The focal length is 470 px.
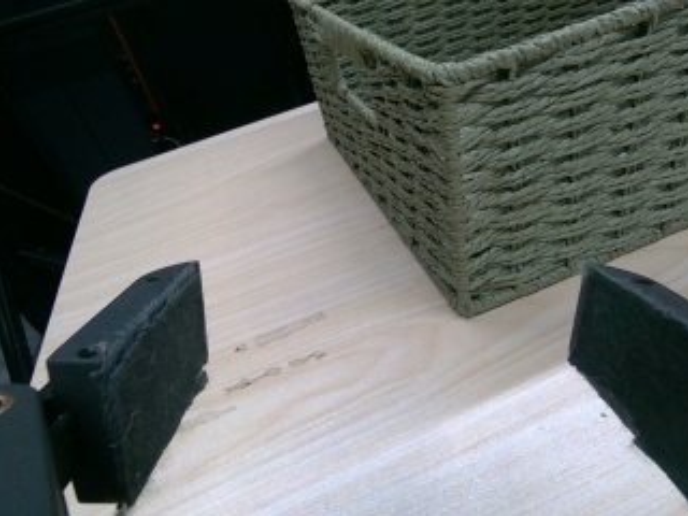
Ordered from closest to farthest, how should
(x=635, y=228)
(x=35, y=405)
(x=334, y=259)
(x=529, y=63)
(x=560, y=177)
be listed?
(x=35, y=405), (x=529, y=63), (x=560, y=177), (x=635, y=228), (x=334, y=259)

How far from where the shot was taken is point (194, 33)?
96.9 cm

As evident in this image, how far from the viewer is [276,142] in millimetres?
442

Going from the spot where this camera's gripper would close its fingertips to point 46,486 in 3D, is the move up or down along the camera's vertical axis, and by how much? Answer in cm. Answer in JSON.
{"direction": "down", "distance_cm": 1.7}

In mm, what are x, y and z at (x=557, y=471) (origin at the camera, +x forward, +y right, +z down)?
(168, 78, 78)

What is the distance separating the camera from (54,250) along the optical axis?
1.046 metres

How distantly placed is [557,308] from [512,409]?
0.061 metres

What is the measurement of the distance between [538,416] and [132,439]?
0.163m

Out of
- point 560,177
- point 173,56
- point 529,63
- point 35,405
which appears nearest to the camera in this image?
point 35,405

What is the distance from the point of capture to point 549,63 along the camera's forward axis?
0.171m

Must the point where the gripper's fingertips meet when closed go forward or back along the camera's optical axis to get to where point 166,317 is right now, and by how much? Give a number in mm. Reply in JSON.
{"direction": "back", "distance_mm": 32}

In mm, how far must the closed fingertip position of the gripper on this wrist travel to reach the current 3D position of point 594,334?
45

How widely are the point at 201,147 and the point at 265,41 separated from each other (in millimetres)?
631

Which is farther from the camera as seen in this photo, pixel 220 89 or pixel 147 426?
pixel 220 89

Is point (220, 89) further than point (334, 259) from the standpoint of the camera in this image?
Yes

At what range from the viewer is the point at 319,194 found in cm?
35.2

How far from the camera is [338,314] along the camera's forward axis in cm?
25.3

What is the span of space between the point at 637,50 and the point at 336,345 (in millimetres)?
182

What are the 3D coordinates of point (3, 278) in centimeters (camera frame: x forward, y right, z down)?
(91.5, -66.9, 4.0)

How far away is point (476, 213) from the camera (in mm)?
197

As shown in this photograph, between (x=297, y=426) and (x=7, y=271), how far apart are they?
0.953 meters

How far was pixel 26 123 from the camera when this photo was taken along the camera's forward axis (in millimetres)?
994

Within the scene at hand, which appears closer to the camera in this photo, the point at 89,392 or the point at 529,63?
the point at 89,392

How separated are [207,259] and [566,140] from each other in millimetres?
232

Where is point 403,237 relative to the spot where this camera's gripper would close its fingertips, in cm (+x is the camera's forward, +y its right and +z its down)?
(16.9, 2.5, -2.0)

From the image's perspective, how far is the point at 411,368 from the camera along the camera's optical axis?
0.216 meters

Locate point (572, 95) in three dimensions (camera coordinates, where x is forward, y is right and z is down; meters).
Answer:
(0.182, 0.090, -0.064)
